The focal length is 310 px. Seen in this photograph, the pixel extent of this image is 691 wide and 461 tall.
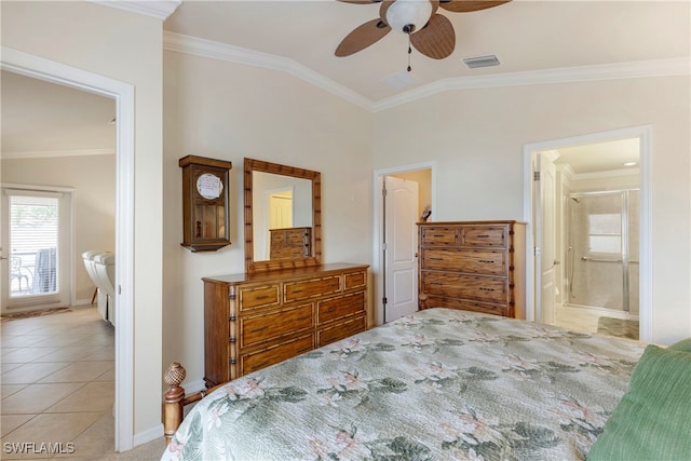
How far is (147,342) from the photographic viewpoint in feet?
6.46

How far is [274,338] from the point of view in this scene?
2.52 m

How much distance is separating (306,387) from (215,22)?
8.66 ft

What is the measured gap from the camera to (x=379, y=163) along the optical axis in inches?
169

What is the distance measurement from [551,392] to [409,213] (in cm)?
381

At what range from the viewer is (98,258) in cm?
379

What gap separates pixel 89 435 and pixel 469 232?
3.31 metres

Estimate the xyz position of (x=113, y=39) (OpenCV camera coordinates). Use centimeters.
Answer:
(-139, -114, 188)

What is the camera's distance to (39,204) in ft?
17.1

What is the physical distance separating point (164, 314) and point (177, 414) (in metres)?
1.54

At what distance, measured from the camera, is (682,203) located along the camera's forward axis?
2.52 meters

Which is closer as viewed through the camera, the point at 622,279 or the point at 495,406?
the point at 495,406

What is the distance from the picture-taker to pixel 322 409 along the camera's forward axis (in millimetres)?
958

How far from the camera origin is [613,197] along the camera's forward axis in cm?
531

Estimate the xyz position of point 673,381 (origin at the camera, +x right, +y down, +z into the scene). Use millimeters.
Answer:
(789, 364, 757)

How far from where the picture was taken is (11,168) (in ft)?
16.3

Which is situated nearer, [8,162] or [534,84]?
[534,84]

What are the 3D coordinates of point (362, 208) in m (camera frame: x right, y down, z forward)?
(0.22, -0.29, 4.22)

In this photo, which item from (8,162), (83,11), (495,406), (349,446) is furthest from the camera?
(8,162)

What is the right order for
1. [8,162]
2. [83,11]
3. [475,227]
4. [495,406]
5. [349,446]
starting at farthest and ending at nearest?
1. [8,162]
2. [475,227]
3. [83,11]
4. [495,406]
5. [349,446]

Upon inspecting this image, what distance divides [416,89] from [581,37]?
1.68m

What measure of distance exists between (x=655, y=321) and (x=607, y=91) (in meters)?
2.02

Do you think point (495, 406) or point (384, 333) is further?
point (384, 333)
